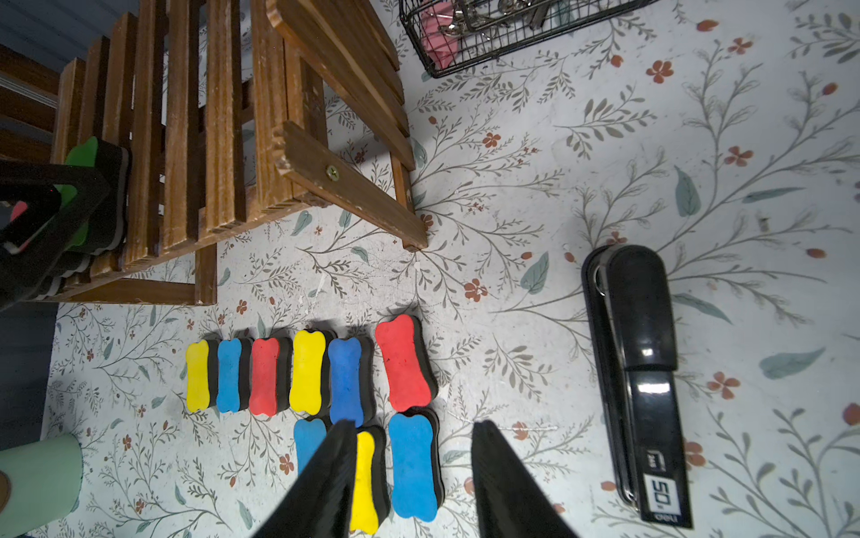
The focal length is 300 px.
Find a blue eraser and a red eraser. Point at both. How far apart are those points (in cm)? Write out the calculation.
Blue eraser: pixel (350, 353), depth ≈ 27.5 cm
Red eraser: pixel (413, 387), depth ≈ 24.9 cm
Difference across the image ≈ 6.0 cm
Depth difference = 27.5 - 24.9 = 2.6 cm
Total distance = sqrt(difference across the image^2 + depth difference^2) = sqrt(6.0^2 + 2.6^2) = 6.5 cm
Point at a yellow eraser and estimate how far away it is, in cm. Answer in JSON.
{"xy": [309, 387], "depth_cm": 29.0}
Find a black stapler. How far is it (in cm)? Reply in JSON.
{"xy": [628, 301], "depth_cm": 16.7}
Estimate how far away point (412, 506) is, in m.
0.24
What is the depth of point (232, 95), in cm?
18.5
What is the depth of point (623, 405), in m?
0.20
